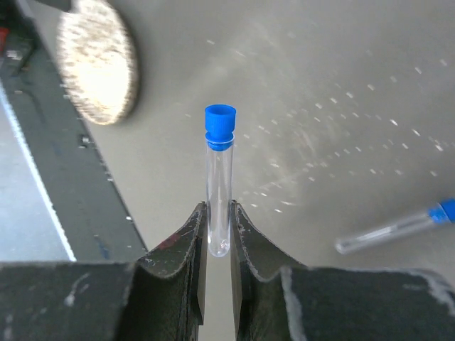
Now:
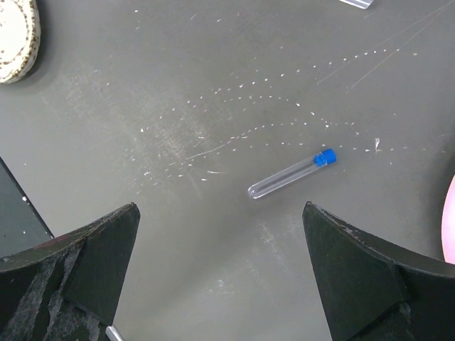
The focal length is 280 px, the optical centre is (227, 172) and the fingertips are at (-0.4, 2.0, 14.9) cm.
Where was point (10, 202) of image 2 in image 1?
[119, 221]
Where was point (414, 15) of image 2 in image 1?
out of view
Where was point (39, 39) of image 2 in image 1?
[136, 84]
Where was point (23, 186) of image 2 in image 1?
[127, 207]
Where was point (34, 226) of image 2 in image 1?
[136, 243]
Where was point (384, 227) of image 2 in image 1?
out of view
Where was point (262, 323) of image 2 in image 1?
out of view
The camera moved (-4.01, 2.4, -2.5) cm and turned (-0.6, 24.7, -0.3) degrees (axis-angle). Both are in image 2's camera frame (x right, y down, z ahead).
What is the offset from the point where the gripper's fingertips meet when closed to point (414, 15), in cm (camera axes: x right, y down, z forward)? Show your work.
Match in image 1: out of view, so can't triangulate
Depth ~ 24.9 cm
Right of the camera ~ 16.9 cm
Down from the camera ~ -14.3 cm
From the fingertips = (right, down, depth) - fingertips = (16.9, -14.3, 24.9) - (-0.4, 2.0, 14.9) = (17.3, -16.3, 10.0) cm
Between the fingers? no
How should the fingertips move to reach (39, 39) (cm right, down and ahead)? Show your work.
Match in image 1: (136, 84)
Lens distortion: small
Without the rotation = (136, 84) rotated by (0.6, -24.7, 0.3) degrees = (-32, 53)
Disparity in x = -32 - 39 = -71 px
Pixels from centre = -32 - 227 = -259 px
Depth = (focal length * move right - pixels from centre * move ahead) / disparity = (280 * (-4.01) - (-259) * (-2.5)) / (-71) = (-1122.8 - 647.5) / (-71) = -1770.3 / (-71) = 24.9 cm
Right of the camera ~ -17.0 cm
Down from the camera ~ -12.1 cm
From the fingertips = (right, down, depth) - fingertips = (-17.0, -12.1, 24.9) - (-0.4, 2.0, 14.9) = (-16.6, -14.1, 10.0) cm
Between the fingers? no
